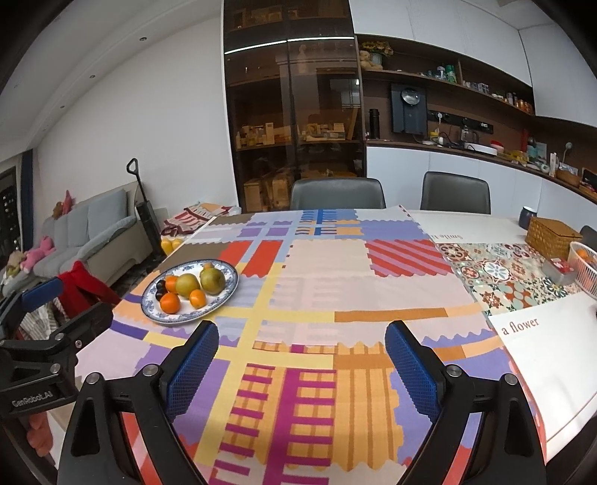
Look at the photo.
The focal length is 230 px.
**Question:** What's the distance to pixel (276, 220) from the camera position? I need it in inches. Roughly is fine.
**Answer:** 30 inches.

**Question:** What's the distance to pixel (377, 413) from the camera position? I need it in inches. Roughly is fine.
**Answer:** 8 inches.

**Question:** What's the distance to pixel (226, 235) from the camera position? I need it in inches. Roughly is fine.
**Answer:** 27 inches.

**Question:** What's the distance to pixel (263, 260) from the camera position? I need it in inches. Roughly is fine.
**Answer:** 21 inches.

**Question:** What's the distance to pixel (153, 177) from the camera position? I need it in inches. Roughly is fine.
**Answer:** 68 inches.

